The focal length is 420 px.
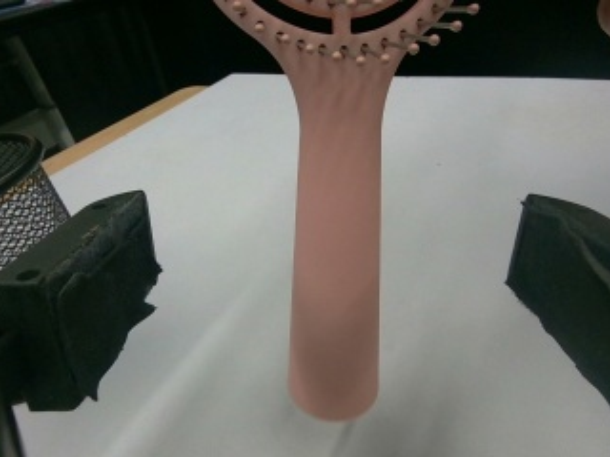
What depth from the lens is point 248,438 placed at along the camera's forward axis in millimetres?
163

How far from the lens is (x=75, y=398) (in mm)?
69

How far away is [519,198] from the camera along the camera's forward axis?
0.27 m

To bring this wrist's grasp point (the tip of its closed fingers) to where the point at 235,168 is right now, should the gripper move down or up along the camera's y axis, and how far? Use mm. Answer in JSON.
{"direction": "up", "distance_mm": 54}

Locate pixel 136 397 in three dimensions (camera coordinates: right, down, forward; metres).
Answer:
(-0.076, 0.076, 0.185)

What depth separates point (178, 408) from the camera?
17.8 centimetres

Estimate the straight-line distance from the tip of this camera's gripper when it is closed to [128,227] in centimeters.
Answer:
5.3

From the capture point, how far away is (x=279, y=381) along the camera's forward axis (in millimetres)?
182

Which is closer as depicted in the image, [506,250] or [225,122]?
[506,250]

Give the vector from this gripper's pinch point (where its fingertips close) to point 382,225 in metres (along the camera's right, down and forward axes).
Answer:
(0.040, -0.004, 0.153)

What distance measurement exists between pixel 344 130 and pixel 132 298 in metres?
0.06

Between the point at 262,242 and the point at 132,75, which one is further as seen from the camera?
the point at 132,75

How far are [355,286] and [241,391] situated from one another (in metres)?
0.09

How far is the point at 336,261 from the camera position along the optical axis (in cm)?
11.4

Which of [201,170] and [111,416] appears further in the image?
[201,170]

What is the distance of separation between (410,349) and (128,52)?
7.411 ft

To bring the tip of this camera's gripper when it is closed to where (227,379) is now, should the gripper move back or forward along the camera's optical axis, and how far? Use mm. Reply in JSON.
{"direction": "forward", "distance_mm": 75}

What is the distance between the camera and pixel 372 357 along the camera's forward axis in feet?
0.42

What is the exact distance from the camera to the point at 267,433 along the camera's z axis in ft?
0.54

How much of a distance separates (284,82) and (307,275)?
47.1 cm

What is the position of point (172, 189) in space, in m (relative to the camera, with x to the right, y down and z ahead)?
(-0.110, -0.032, 0.343)

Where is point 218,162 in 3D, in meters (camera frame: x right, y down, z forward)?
(-0.078, -0.059, 0.371)

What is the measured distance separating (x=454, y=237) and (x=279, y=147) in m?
0.19

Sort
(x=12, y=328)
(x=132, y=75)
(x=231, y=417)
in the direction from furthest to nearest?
(x=132, y=75), (x=231, y=417), (x=12, y=328)

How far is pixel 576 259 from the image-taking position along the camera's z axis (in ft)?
0.26

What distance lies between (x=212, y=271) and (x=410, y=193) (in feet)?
0.47

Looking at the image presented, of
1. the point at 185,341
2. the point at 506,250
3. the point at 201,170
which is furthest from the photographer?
the point at 201,170
